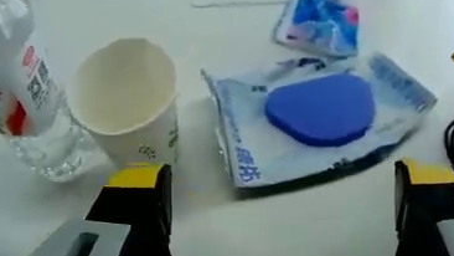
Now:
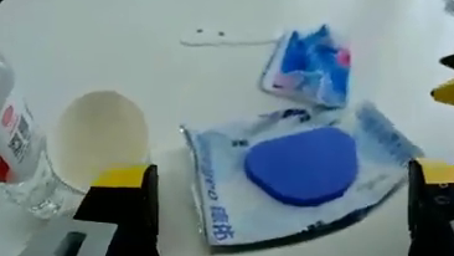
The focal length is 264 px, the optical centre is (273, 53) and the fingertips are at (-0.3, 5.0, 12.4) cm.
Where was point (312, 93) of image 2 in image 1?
[325, 44]
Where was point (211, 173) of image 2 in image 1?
[233, 117]
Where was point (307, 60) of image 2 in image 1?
[317, 14]
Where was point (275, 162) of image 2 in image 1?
[295, 105]
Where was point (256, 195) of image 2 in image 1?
[278, 137]
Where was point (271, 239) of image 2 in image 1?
[296, 178]
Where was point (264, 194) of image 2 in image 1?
[287, 136]
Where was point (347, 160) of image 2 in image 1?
[365, 104]
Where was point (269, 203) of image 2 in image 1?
[292, 144]
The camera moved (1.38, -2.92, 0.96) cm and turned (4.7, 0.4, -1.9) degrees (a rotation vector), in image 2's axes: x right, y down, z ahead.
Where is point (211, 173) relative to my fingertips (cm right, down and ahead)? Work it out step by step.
Same point in image 1: (233, 117)
Lens distortion: too large to triangulate
Depth by eye ≈ 18.8 cm
Right of the camera ≈ -4.8 cm
Down from the camera ≈ 9.4 cm
From the fingertips = (right, down, depth) − fingertips = (-4.8, 9.4, 18.8) − (-0.3, 5.0, 12.4) = (-4.5, 4.4, 6.4) cm
Between the fingers? no
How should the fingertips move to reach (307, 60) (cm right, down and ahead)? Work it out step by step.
Same point in image 1: (317, 14)
Lens distortion: small
Corrected for the turn = (317, 14) rotated by (-4.7, -0.4, 1.9) degrees = (316, 37)
Shift in y = 37 − 60 = -23 px
Pixels from centre = 37 − 53 = -16 px
Depth = (focal length × move down − pixels from centre × move ahead) ÷ shift = (264 × (-2.92) − (-16) × 0.96) ÷ (-23) = (-770.88 − (-15.36)) ÷ (-23) = -755.52 ÷ (-23) = 32.8 cm
Right of the camera = (x − centre x) × depth ÷ focal length = (307 − 273) × 32.8 ÷ 264 = 4.2 cm
Down from the camera = (y − centre y) × depth ÷ focal length = (60 − 53) × 32.8 ÷ 264 = 0.9 cm
From the fingertips = (right, down, depth) − fingertips = (4.2, 0.9, 32.8) − (-0.3, 5.0, 12.4) = (4.5, -4.1, 20.4) cm
Between the fingers? no
